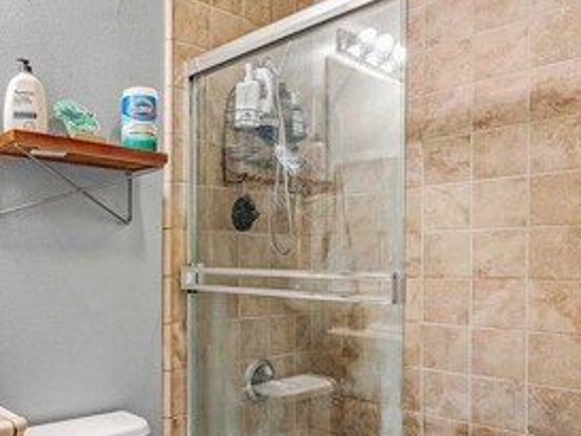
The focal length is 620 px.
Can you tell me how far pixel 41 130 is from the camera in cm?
151

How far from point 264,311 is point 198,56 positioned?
2.85 feet

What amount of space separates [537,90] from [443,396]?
98cm

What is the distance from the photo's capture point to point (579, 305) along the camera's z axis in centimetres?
193

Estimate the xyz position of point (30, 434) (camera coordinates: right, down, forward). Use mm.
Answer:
(-677, 570, 1474)

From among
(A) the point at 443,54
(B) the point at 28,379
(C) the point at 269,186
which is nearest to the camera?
(B) the point at 28,379

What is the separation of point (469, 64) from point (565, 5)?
28cm

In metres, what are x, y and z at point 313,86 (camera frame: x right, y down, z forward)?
(0.04, -0.35, 1.74)

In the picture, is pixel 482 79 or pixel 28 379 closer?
pixel 28 379

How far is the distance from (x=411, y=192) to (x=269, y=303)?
0.71 meters

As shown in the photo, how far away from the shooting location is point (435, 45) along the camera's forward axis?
88.9 inches

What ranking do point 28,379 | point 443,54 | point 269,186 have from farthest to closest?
point 443,54
point 269,186
point 28,379

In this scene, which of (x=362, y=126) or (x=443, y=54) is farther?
(x=443, y=54)

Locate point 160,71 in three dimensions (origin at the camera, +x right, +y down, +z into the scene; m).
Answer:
(-0.43, -0.48, 2.01)

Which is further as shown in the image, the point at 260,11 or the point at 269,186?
the point at 260,11

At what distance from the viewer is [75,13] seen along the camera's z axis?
1.77 meters

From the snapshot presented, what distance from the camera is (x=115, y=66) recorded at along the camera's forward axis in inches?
73.4

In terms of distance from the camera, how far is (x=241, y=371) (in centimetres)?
195

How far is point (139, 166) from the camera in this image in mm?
1773

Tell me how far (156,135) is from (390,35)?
70 cm

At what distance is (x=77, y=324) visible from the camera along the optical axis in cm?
171

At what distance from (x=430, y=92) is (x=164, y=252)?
1.04 meters

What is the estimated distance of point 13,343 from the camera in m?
1.54
